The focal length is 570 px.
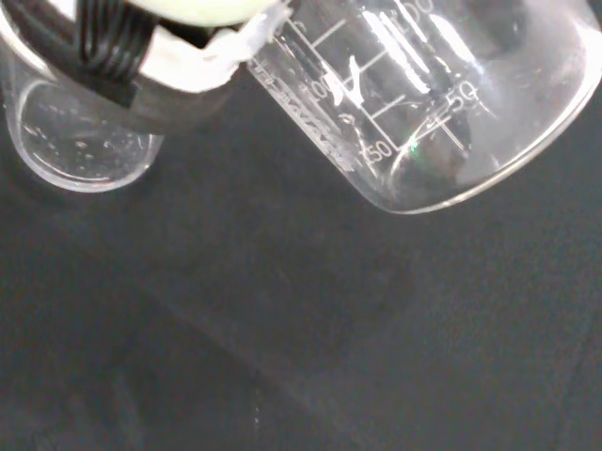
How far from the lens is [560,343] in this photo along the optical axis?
1.145 feet

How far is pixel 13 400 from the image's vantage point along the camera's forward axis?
0.226 metres

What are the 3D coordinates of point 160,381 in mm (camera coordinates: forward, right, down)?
(250, -62, 67)

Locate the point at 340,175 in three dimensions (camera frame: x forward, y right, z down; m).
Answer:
(0.319, 0.021, -0.029)

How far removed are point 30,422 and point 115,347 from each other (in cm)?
4.2

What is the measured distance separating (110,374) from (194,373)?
35 mm

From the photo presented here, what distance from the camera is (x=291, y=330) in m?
0.281

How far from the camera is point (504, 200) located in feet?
1.194

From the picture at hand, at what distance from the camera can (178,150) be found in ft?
0.931

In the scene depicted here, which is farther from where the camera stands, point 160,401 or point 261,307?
point 261,307

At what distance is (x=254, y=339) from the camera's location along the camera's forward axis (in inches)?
10.73

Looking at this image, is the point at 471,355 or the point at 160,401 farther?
the point at 471,355

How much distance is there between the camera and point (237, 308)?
0.897 ft

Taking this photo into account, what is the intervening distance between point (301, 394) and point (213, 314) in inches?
2.23

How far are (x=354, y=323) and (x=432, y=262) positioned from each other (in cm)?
6.4

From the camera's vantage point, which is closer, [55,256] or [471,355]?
[55,256]

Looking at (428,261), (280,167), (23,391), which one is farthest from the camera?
(428,261)

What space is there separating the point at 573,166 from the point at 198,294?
279 mm

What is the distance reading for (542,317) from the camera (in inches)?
13.74

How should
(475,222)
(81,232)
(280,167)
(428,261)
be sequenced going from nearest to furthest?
(81,232) < (280,167) < (428,261) < (475,222)

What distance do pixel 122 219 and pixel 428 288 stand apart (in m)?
0.167

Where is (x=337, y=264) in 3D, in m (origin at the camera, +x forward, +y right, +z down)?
(0.302, 0.018, 0.020)

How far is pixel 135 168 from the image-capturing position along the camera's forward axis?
0.266 m
